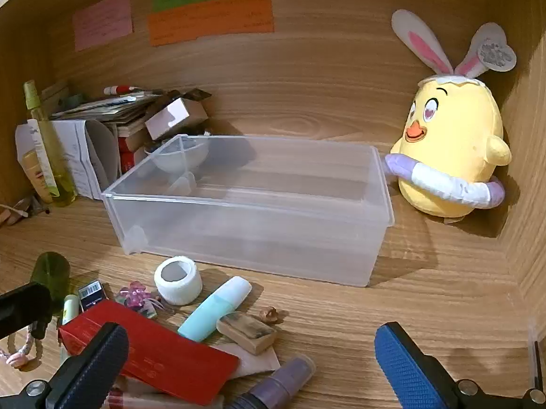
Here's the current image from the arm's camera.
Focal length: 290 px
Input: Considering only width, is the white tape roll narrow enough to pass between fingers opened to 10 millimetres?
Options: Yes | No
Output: No
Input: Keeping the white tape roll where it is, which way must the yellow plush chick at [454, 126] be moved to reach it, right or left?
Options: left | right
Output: left
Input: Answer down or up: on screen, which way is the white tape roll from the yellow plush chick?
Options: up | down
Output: down
